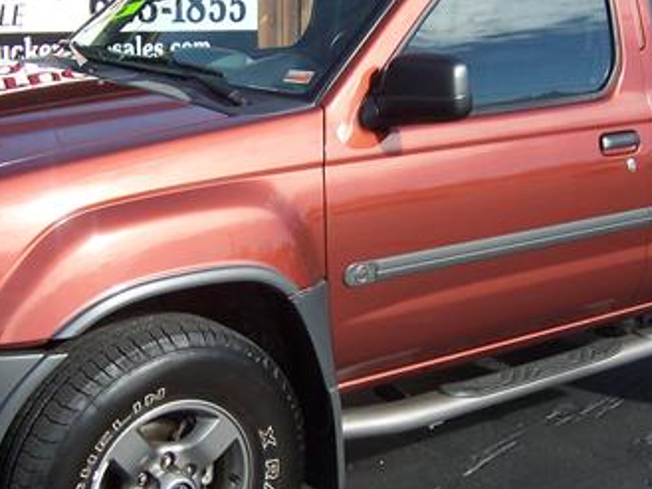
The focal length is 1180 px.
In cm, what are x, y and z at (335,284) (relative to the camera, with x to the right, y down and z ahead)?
(3, 11, 330)

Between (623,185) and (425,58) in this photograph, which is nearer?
(425,58)

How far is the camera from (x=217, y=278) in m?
2.98

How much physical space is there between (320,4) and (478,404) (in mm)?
1351

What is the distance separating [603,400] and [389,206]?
2.04 meters

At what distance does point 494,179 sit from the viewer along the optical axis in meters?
3.55

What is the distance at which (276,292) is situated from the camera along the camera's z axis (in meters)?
3.15

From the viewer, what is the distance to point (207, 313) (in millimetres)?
3265

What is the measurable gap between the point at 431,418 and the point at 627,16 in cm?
152

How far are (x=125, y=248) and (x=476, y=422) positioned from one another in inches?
87.7

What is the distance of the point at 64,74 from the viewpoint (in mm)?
3766

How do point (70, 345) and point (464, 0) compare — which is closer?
point (70, 345)

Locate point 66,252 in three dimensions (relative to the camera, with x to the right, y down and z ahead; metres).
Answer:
(-0.60, 0.02, 2.74)

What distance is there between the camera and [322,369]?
329 centimetres

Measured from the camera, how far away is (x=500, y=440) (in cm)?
449

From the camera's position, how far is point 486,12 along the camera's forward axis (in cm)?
368

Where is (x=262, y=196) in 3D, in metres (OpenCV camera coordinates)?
(-0.17, -0.12, 3.09)

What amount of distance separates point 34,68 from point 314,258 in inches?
52.8

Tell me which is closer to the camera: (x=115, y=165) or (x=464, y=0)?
(x=115, y=165)

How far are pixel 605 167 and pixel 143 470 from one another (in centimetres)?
179

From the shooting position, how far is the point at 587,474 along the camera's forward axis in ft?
13.9
